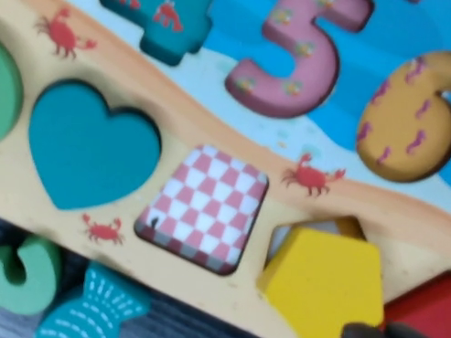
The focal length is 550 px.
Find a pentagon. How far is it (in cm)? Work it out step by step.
Location: (323, 282)
Endpoints: (285, 319), (373, 245)
Apparent size = √((373 − 285)² + (319 − 245)²) = 115 px
Physical size ≈ 3.2 cm
Distance from the camera = focal length × physical size ÷ apparent size = 550 × 3.2 ÷ 115 = 15.3 cm
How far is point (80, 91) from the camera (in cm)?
14.9
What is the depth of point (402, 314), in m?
0.167
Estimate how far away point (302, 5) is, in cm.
14.8
